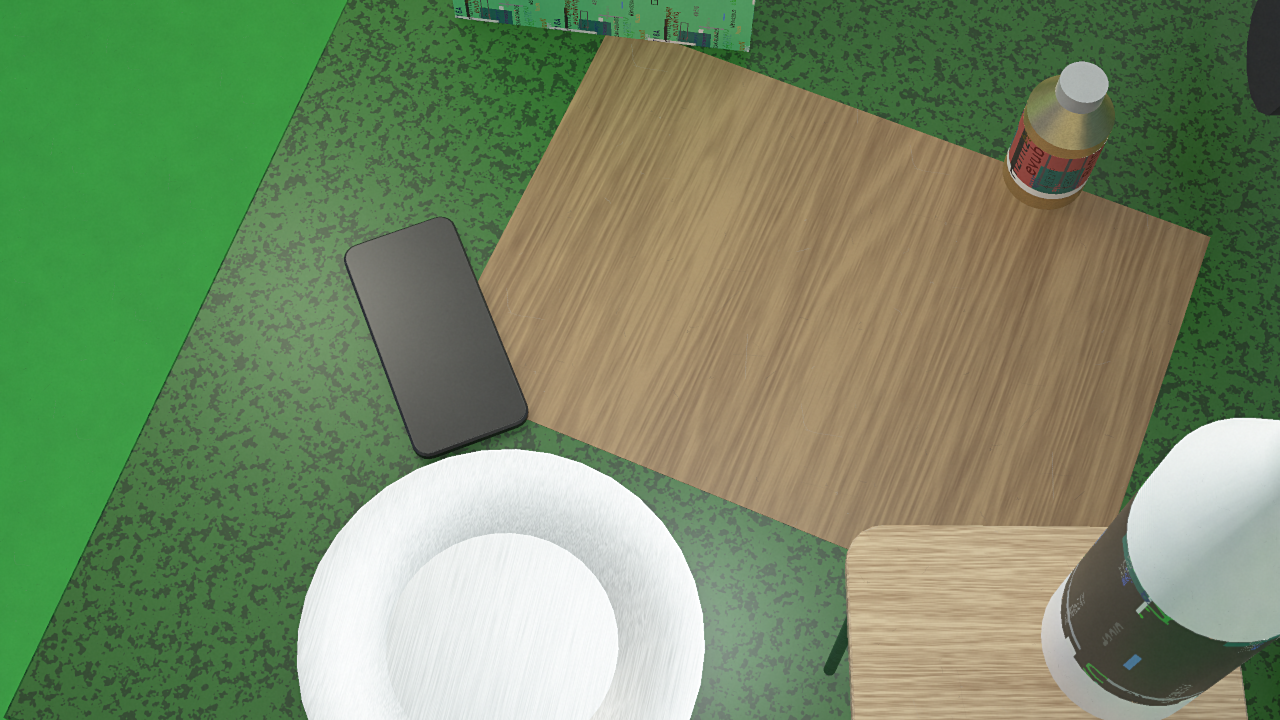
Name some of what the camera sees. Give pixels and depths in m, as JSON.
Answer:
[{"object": "bottle", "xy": [1059, 137], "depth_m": 1.084}]

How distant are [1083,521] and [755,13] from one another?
1.393 ft

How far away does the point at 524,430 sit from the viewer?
109.4 centimetres

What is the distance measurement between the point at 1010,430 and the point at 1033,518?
5.9 centimetres

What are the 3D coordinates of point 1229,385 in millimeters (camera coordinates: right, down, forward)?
(380, 16, 1109)

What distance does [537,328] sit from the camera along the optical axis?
1.12 m

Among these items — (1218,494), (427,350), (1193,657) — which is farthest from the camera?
(427,350)

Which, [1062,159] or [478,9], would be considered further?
[478,9]

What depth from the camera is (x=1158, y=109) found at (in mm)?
1192

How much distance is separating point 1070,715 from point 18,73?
1.84 meters

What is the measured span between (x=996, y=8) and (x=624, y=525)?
47.0 cm

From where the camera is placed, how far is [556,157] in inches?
46.19

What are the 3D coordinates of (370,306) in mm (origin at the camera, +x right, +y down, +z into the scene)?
(-175, -35, 1119)

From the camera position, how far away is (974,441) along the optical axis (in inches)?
43.00

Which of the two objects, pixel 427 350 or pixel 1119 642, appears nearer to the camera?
pixel 1119 642

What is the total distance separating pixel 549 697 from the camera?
102.2 cm

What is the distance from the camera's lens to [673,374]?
110.9 centimetres

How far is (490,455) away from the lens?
1072 mm
